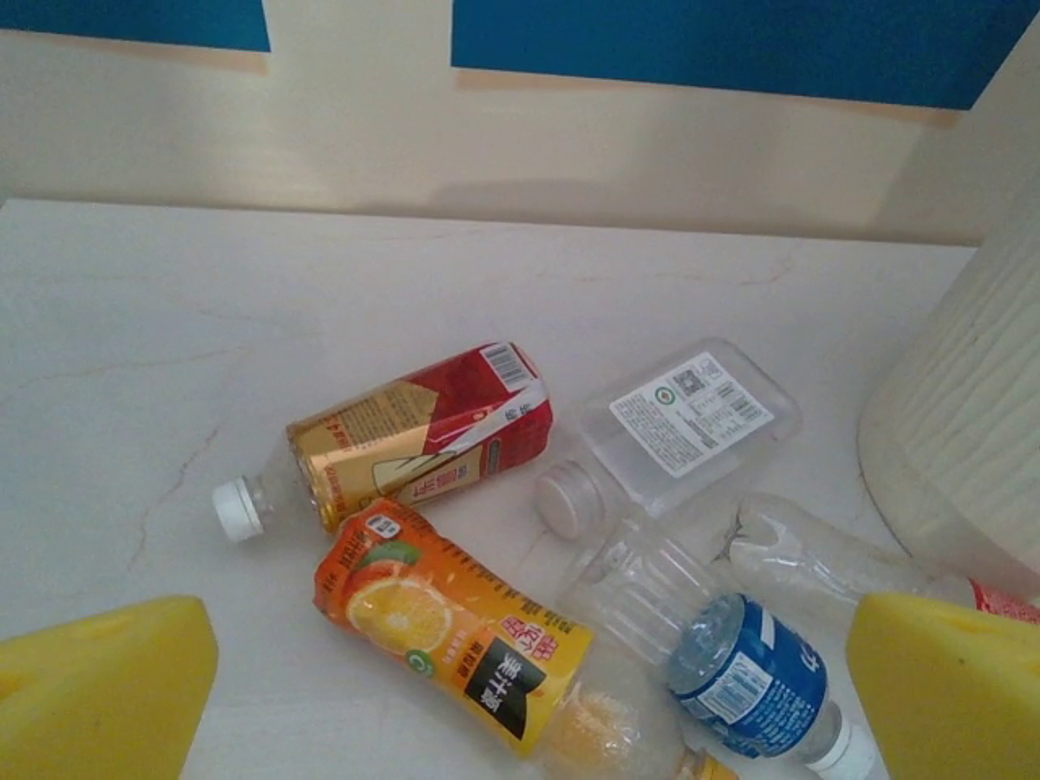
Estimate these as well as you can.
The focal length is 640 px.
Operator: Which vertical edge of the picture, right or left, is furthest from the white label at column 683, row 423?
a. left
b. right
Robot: a
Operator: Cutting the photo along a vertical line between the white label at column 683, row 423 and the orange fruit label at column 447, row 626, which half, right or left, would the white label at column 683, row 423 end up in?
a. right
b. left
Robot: a
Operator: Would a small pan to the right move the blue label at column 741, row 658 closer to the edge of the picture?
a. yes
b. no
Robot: b
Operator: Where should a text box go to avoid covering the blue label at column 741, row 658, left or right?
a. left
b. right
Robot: a
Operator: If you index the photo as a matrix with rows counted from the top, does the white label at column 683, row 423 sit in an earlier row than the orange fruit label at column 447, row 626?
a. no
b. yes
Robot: b
